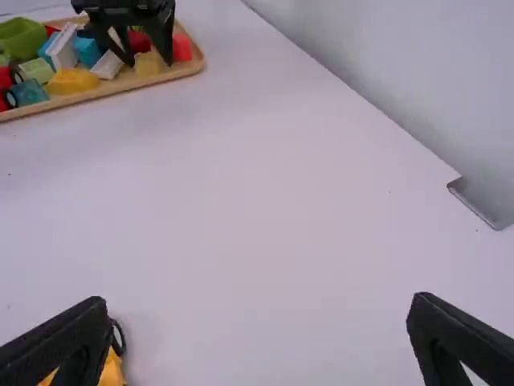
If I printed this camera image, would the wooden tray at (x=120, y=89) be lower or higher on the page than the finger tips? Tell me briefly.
The wooden tray at (x=120, y=89) is higher in the camera image.

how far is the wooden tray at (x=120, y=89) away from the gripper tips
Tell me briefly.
0.432 metres, roughly.

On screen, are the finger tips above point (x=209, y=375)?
Yes.

